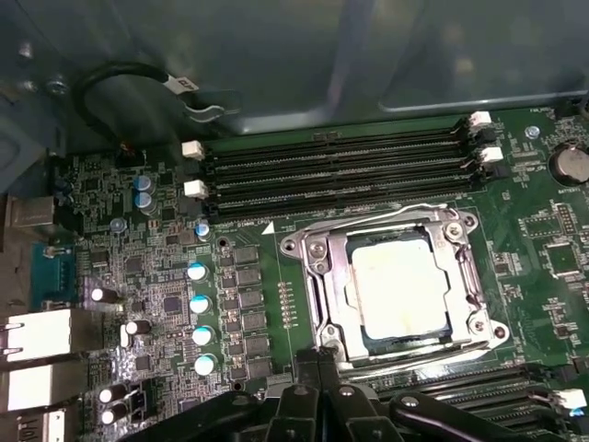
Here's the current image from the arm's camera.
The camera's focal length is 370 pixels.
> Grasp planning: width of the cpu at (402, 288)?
Around 1.7 inches.
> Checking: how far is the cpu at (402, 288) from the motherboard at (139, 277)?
Around 4.9 inches.
